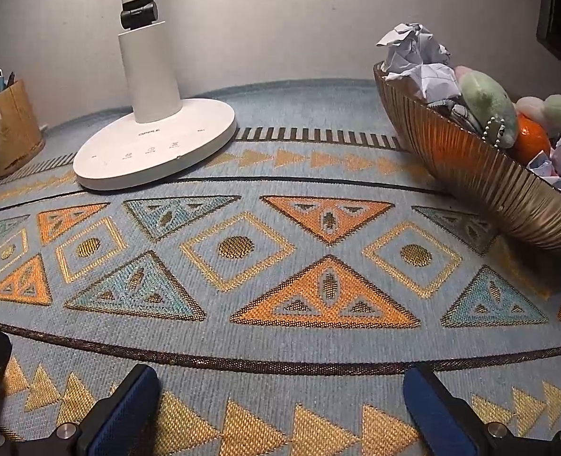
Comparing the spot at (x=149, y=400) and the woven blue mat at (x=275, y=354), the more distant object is the woven blue mat at (x=275, y=354).
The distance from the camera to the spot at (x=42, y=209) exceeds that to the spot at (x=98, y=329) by 80 mm.
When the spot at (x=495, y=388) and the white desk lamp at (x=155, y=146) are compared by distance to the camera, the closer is the spot at (x=495, y=388).
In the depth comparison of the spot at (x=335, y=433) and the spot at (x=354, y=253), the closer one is the spot at (x=335, y=433).
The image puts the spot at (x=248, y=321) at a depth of 123 mm.
